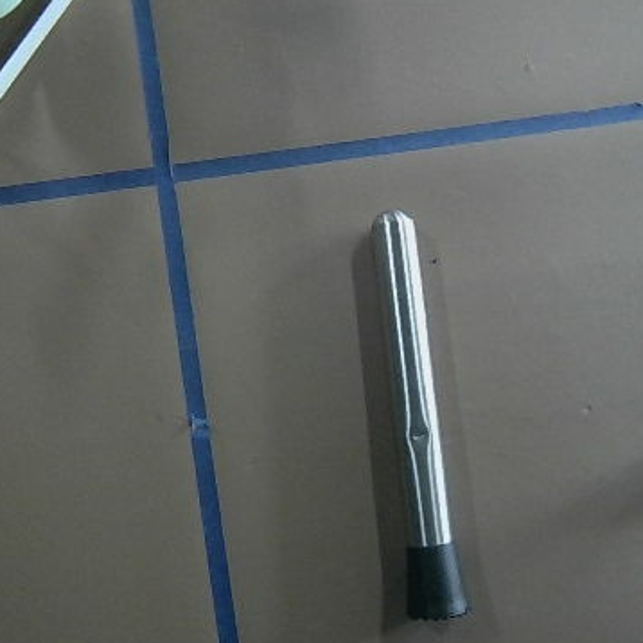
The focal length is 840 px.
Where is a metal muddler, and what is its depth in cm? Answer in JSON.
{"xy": [437, 597], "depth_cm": 41.3}
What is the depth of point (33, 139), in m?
0.441
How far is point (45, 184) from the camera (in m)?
0.439
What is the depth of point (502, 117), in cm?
46.3
